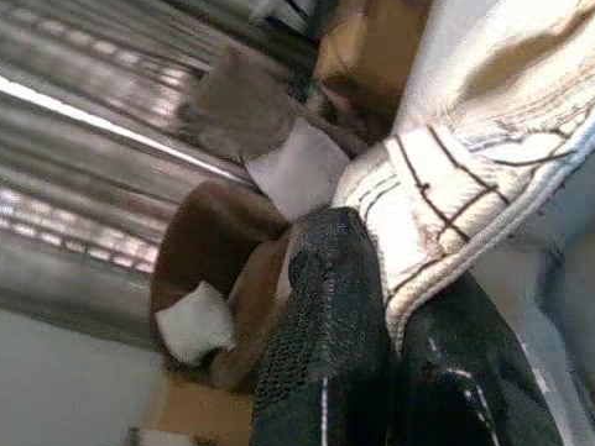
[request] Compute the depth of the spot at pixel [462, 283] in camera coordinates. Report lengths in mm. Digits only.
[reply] 64
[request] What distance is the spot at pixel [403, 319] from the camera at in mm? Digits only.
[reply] 66
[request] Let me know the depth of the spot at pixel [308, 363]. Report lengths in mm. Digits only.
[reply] 60
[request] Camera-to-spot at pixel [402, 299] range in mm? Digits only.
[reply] 67
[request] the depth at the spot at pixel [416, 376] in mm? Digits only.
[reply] 61
